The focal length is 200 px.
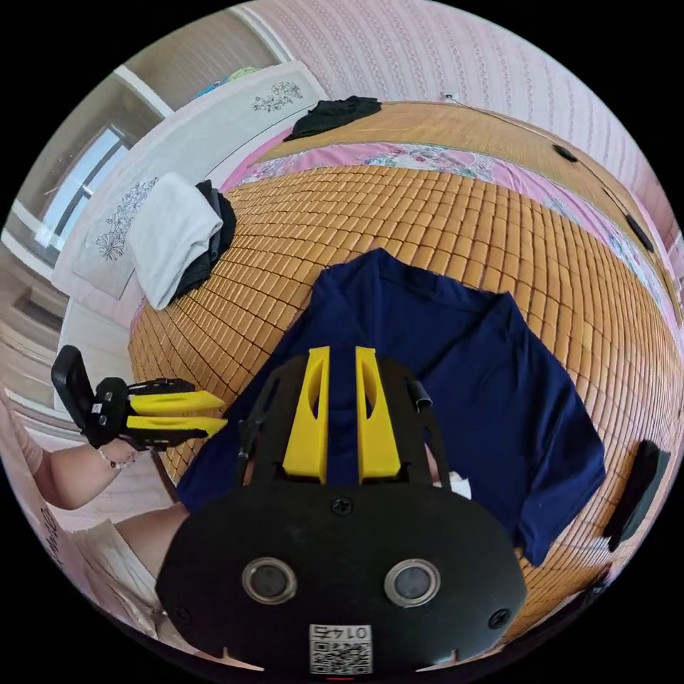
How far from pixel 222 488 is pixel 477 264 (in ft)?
1.553

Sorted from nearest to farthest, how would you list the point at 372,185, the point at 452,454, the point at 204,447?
1. the point at 452,454
2. the point at 204,447
3. the point at 372,185

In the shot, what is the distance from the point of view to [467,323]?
0.196 meters

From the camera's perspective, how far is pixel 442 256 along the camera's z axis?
0.231 meters

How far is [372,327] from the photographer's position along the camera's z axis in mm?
227

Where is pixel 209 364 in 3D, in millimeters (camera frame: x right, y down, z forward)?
(-237, 28, 304)

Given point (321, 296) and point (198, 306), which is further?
point (198, 306)

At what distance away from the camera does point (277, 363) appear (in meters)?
0.257

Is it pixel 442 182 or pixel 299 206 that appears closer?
pixel 442 182

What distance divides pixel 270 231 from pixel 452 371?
0.417 metres

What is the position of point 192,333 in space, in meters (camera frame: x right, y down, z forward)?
(-0.322, -0.033, 0.353)

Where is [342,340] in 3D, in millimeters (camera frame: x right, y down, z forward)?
(-2, -9, 234)

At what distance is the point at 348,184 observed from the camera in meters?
0.342

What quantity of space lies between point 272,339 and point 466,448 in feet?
0.900

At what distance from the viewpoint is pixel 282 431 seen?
69 mm

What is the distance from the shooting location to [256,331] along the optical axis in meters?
0.289

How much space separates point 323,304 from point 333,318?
2.6cm

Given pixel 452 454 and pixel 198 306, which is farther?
pixel 198 306

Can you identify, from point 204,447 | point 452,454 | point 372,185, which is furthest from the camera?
point 372,185

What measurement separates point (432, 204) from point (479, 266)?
14.5 centimetres

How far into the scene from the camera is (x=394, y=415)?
7.5cm

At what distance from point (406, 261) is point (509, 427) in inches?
9.20

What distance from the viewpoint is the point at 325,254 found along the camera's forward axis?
293 mm
